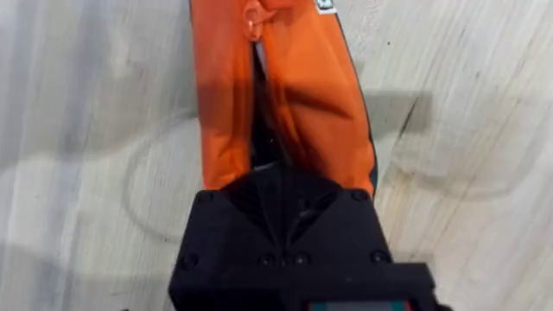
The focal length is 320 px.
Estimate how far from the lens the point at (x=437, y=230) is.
253 mm
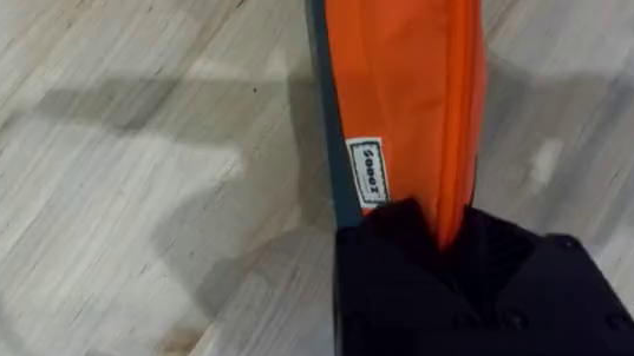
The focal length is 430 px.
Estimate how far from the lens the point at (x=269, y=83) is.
244 mm
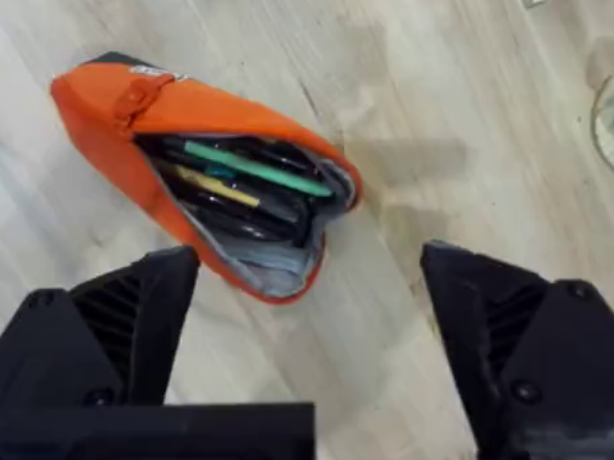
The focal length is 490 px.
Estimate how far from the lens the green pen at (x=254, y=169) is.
364 mm
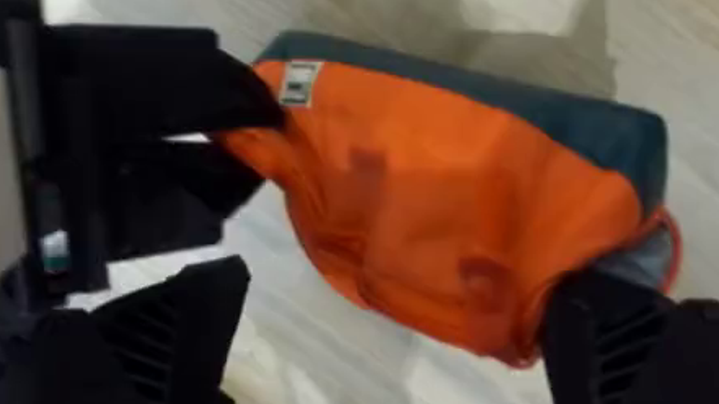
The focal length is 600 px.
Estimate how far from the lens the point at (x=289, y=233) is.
384 mm
